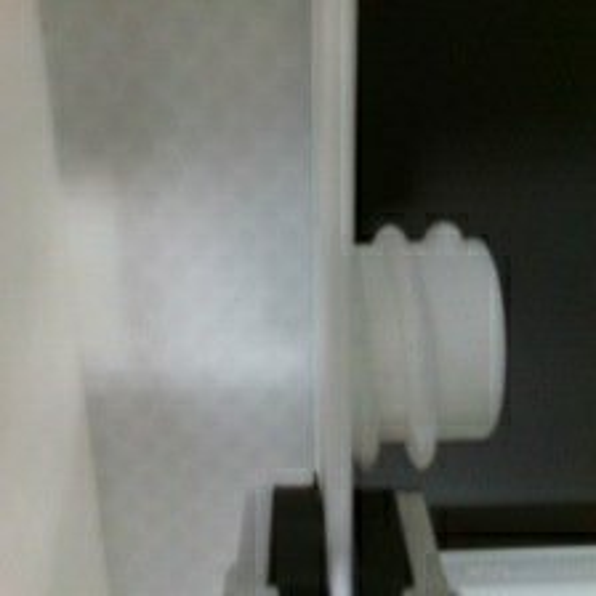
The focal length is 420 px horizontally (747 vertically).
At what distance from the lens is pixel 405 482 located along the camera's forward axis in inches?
4.62

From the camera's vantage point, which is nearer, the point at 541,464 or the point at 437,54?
the point at 437,54

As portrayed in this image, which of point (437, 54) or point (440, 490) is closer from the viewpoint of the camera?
point (437, 54)

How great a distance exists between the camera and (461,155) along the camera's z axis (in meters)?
0.101

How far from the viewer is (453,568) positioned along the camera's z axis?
4.55 inches

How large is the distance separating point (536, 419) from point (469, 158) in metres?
0.046

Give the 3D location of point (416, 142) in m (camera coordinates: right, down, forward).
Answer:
(0.027, -0.020, 0.100)

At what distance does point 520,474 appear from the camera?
11.8 cm

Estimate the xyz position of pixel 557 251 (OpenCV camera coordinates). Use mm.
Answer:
(64, -6, 106)

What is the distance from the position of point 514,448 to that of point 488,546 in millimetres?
19

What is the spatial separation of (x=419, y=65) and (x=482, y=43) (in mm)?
15

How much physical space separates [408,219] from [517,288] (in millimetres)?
30

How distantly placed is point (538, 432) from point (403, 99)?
2.55 inches

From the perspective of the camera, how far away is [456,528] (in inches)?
4.74

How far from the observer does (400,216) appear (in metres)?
0.104

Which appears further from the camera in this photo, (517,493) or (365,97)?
(517,493)

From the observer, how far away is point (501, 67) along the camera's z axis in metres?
0.098

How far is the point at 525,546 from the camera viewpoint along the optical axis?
0.121 metres

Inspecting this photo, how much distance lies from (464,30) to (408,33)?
0.042 feet

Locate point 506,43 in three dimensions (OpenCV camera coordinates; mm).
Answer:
(47, -32, 97)

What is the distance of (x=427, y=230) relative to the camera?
0.104 meters
